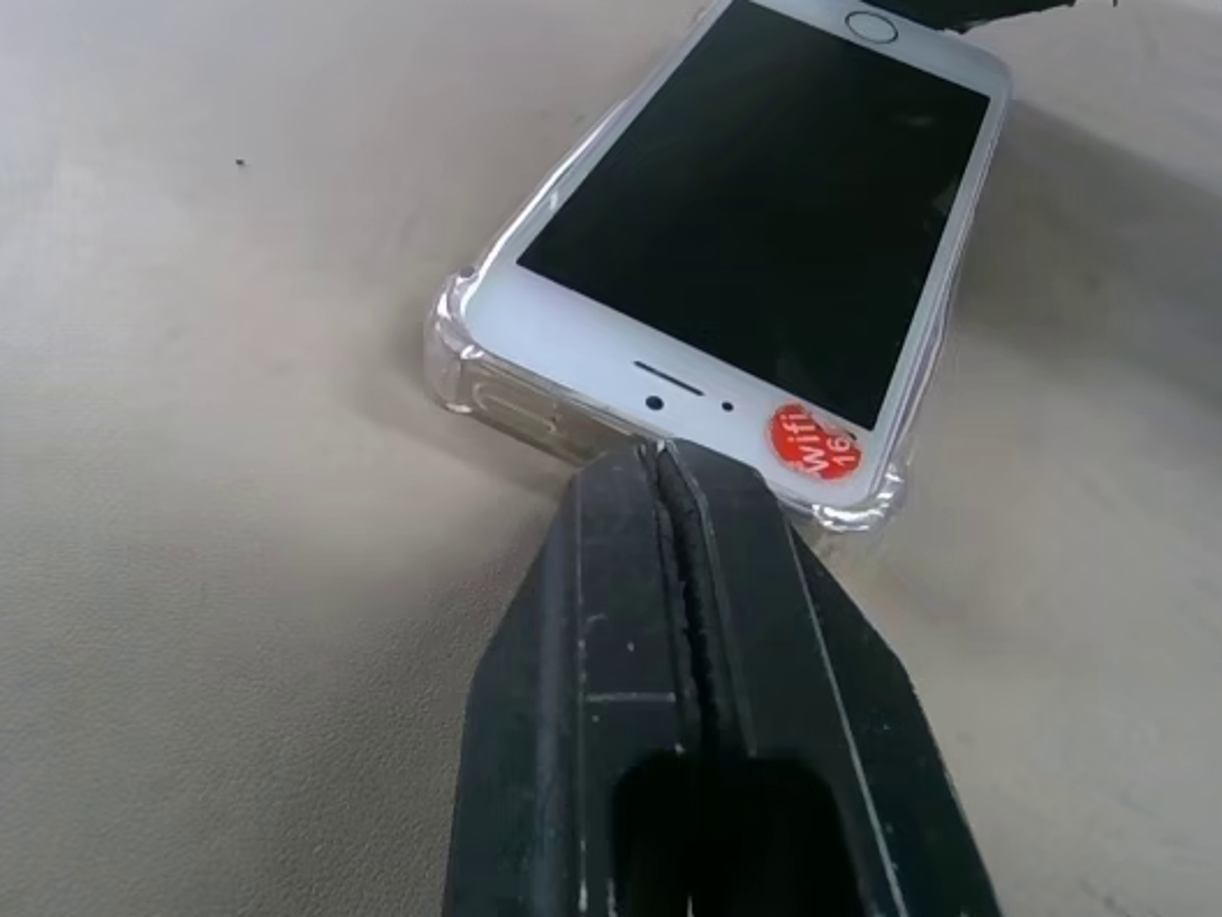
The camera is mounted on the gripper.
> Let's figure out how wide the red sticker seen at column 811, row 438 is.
1.1 cm.
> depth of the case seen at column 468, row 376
10.6 cm.
